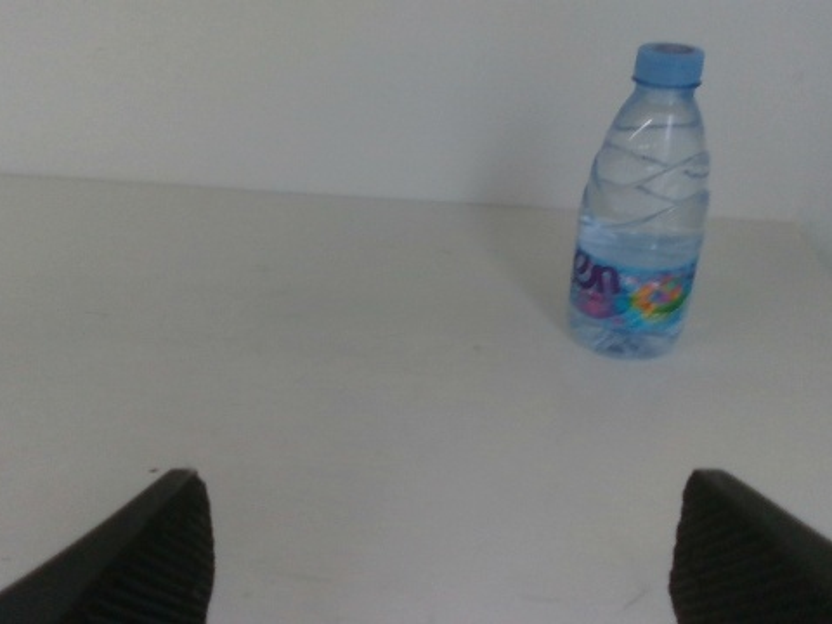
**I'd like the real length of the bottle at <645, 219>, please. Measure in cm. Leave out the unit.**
16.3

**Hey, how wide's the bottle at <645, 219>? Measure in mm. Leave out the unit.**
60

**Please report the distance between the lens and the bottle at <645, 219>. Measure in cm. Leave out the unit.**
39.1

